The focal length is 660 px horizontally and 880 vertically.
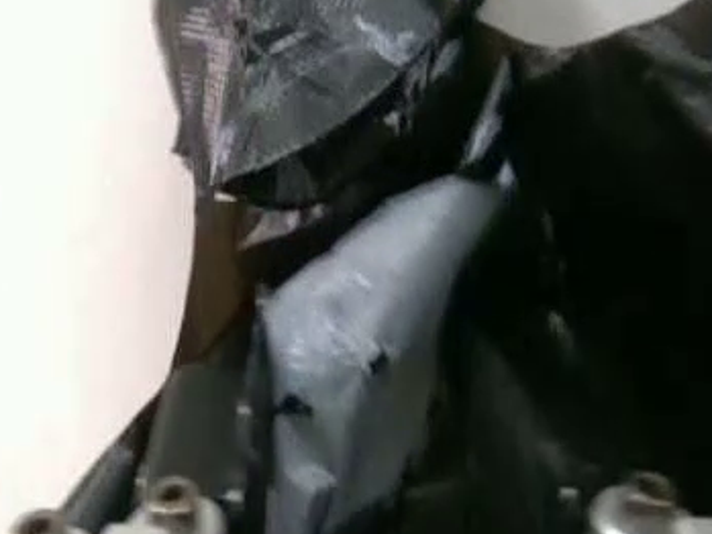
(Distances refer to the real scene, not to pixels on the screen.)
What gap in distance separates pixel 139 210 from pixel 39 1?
0.060 meters

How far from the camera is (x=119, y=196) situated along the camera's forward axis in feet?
0.695

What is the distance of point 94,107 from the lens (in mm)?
209

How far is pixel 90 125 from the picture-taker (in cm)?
21.1

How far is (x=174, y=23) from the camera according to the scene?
0.132 m

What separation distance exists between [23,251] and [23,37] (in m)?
0.057

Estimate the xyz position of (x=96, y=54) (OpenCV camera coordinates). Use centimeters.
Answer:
(-8.1, -5.0, 20.5)

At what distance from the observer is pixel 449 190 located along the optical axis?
12.6 centimetres

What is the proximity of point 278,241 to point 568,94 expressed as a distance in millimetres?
60

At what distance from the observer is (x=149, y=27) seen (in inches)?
7.73

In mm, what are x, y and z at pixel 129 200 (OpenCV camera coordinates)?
(-74, -16, 210)

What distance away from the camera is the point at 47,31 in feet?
0.694

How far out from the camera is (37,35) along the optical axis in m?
0.214

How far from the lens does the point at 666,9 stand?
14.7cm

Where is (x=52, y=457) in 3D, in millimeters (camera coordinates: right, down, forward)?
(-121, 56, 247)
